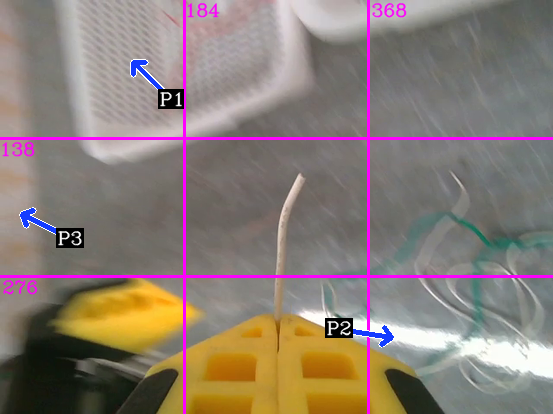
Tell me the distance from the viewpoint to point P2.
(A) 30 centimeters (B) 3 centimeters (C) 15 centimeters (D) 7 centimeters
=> A
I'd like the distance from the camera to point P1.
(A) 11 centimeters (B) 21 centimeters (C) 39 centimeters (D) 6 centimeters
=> C
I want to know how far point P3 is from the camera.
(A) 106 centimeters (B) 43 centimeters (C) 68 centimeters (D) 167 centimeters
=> C
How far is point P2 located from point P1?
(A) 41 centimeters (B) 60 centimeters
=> A
